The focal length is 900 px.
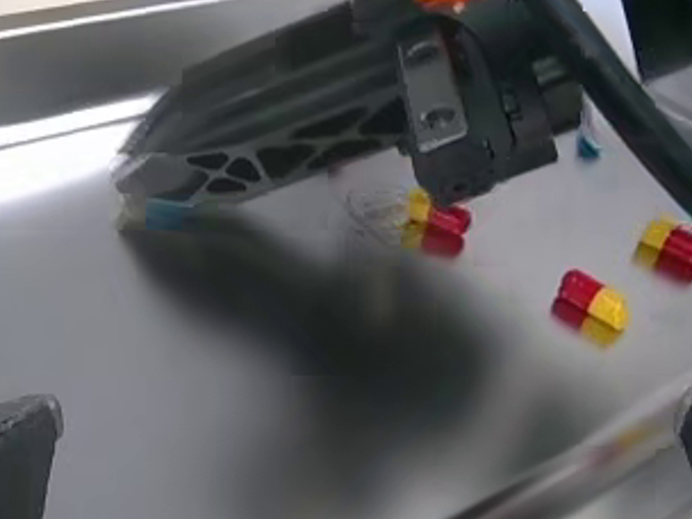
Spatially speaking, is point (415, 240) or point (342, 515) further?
point (415, 240)

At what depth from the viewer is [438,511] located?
6.02 inches

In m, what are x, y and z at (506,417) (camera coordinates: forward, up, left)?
(0.176, -0.031, -0.032)

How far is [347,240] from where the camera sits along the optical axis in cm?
21.9

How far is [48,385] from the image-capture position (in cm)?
16.4

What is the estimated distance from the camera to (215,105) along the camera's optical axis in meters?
0.191

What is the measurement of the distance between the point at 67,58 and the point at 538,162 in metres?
0.135

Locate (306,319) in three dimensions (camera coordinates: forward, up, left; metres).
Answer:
(0.192, -0.013, 0.008)

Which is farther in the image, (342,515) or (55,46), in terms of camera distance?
(55,46)

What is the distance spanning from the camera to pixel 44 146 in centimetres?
23.2

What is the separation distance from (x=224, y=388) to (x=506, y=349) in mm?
63

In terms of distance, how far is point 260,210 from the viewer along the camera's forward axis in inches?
8.80

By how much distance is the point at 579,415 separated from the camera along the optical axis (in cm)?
17.9

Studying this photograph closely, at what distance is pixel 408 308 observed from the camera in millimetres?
201

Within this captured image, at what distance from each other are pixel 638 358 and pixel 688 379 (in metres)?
0.011

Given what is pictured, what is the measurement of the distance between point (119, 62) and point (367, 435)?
139 mm

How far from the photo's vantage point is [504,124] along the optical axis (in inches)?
6.41

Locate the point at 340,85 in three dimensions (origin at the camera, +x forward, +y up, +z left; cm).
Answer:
(17.7, 3.3, 0.1)

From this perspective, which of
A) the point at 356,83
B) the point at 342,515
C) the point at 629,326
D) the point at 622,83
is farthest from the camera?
the point at 629,326

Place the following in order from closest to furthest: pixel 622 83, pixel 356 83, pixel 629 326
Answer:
pixel 622 83 < pixel 356 83 < pixel 629 326

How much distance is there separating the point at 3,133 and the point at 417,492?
14.7 cm

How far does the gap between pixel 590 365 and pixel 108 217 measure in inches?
4.54

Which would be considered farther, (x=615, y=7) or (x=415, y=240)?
(x=415, y=240)
